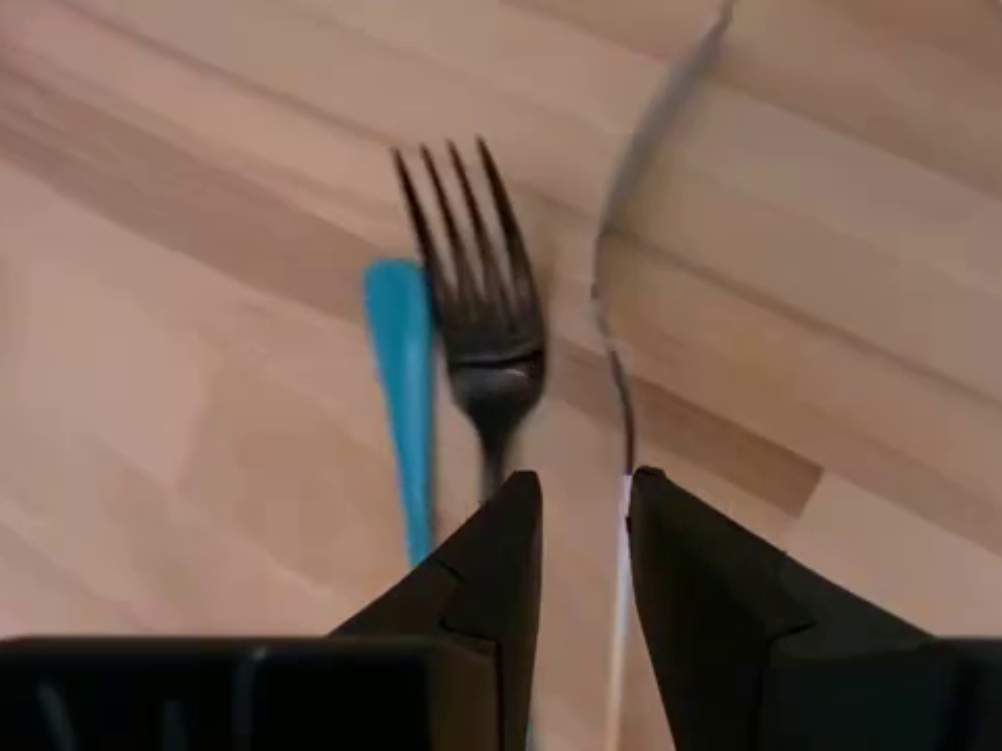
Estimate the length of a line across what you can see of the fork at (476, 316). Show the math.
Physical size ≈ 2.4 cm
Opposite edges: (440, 326), (537, 302)
Size in pixels = √((537 - 440)² + (326 - 302)²) = 100 px
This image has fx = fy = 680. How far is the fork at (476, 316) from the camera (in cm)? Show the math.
Depth = focal length · physical size / size in pixels = 680 · 2.4 / 100 = 16.3 cm
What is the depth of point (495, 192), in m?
0.153
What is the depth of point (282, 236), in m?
0.173
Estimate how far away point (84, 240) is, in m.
0.193
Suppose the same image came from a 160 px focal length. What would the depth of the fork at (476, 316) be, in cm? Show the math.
Depth = focal length · physical size / size in pixels = 160 · 2.4 / 100 = 3.8 cm
